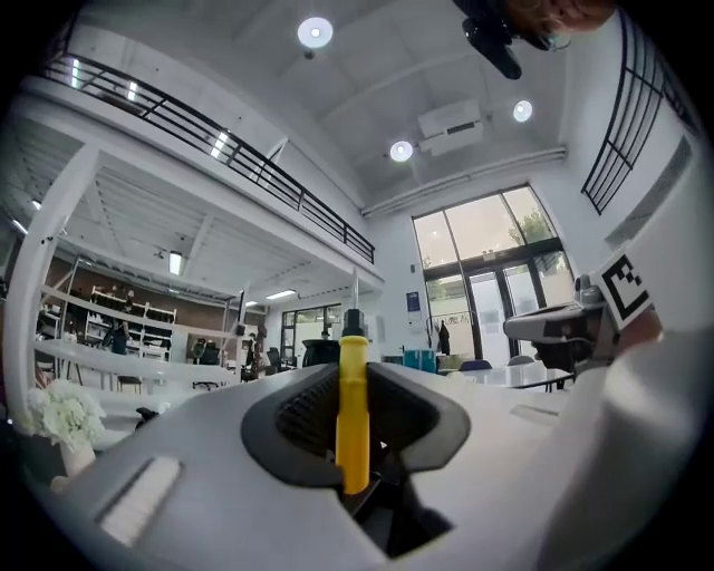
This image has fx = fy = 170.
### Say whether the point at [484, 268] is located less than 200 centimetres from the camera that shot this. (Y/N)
N

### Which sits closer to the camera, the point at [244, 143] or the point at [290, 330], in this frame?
point at [244, 143]

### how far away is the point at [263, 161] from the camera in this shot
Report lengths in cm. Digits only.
214

